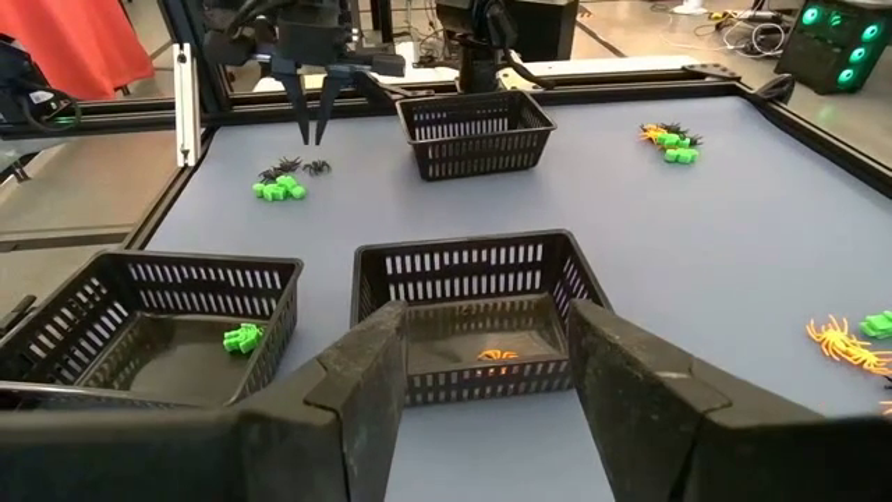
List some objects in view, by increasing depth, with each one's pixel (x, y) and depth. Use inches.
orange plastic spider: [835, 340], 12.1 in
green plastic toy: [244, 339], 12.2 in
black plastic basket: [130, 329], 13.0 in
black plastic basket: [487, 317], 13.1 in
green plastic toy: [285, 187], 18.4 in
green plastic toy: [678, 155], 19.7 in
black plastic spider: [285, 165], 20.3 in
orange plastic spider: [650, 133], 21.5 in
black plastic basket: [462, 135], 21.6 in
red cloth: [85, 49], 94.7 in
black computer tower: [834, 46], 108.8 in

